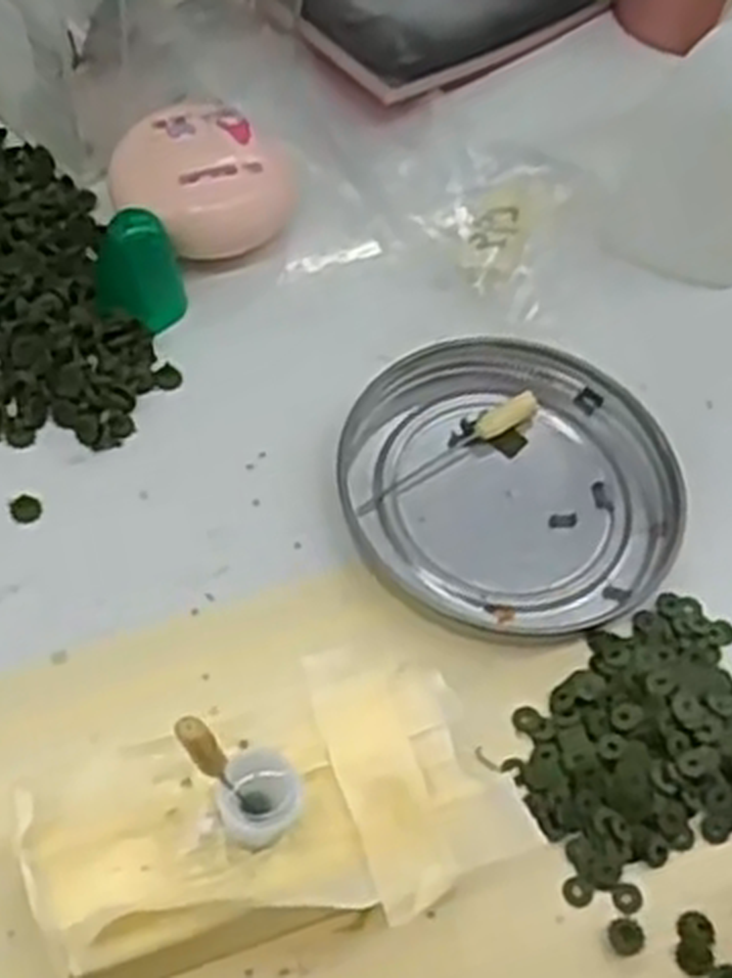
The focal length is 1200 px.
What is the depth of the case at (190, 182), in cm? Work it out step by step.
Endpoints: (107, 182), (296, 182)
Real size: about 5.0 cm
Apparent size = 296 - 107 = 189 px
Distance from the camera = focal length * real size / apparent size = 1200 * 5.0 / 189 = 31.7 cm
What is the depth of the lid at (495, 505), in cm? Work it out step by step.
Endpoints: (336, 489), (685, 489)
Real size: about 8.3 cm
Apparent size = 685 - 336 = 349 px
Distance from the camera = focal length * real size / apparent size = 1200 * 8.3 / 349 = 28.5 cm
